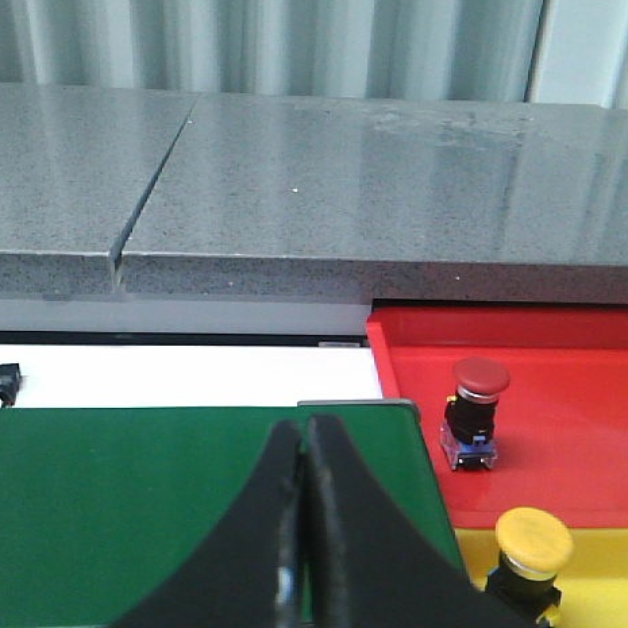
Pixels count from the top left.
Counting pixel columns from the left edge, does the red button located at x=484, y=377 come after the middle column?

yes

Compared with the red button located at x=484, y=377, does the yellow button located at x=535, y=539 have more room between it and the photo's top edge?

yes

